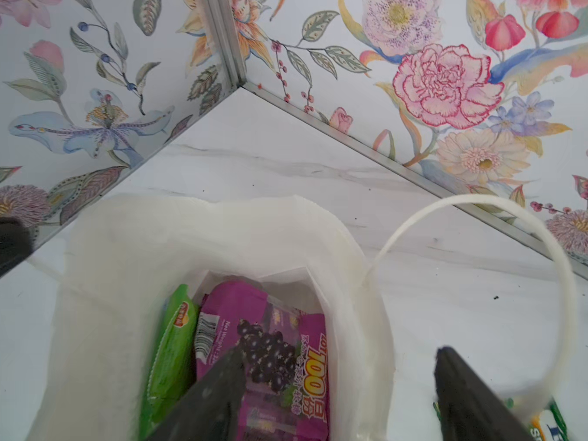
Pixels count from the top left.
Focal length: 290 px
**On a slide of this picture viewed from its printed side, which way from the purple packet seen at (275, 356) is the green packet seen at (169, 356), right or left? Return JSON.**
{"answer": "left"}

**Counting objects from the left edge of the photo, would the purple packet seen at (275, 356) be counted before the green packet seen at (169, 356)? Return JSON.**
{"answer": "no"}

